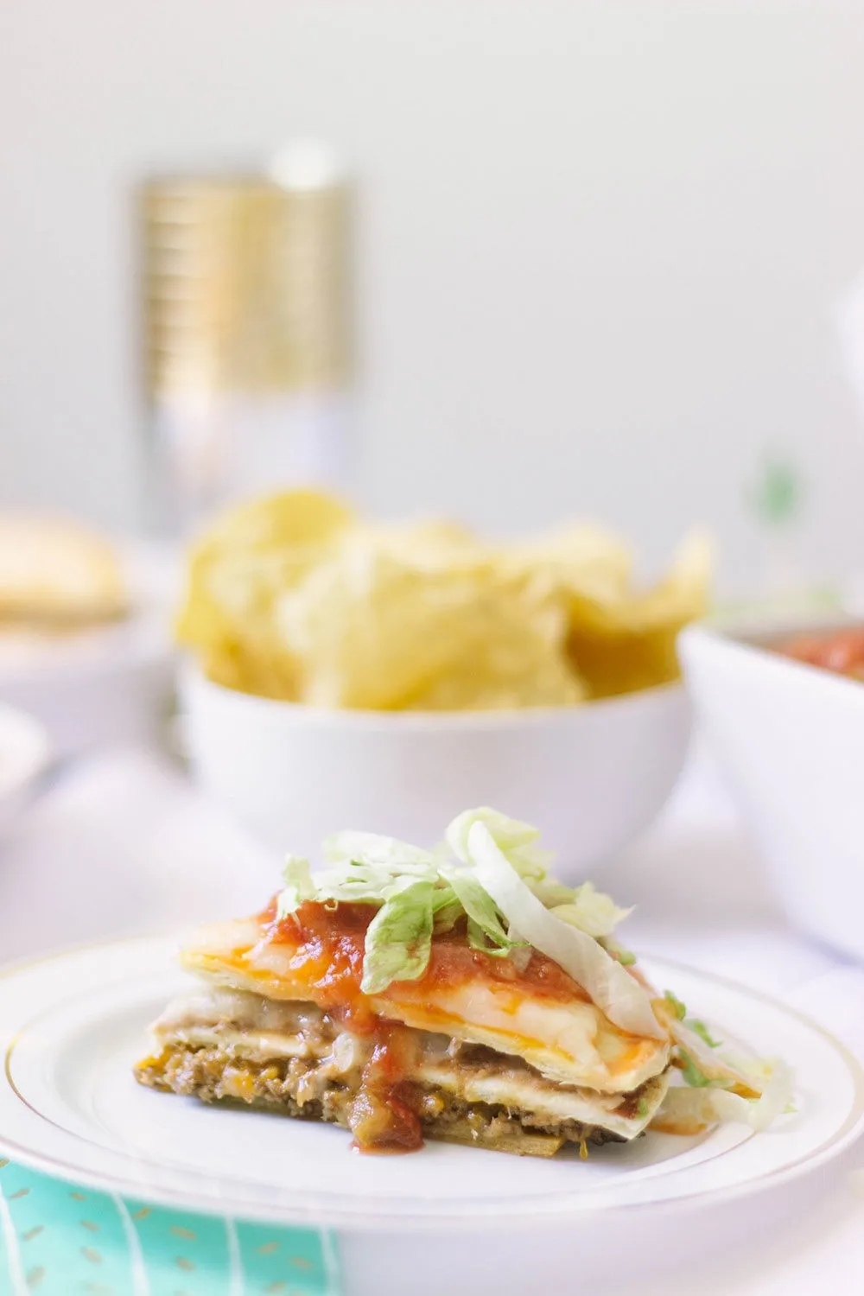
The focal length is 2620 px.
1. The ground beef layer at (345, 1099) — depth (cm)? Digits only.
59.3
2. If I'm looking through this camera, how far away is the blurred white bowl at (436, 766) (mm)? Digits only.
752
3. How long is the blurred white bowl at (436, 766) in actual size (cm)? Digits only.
14.2
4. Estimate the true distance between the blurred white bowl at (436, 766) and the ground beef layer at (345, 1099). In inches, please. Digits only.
6.8
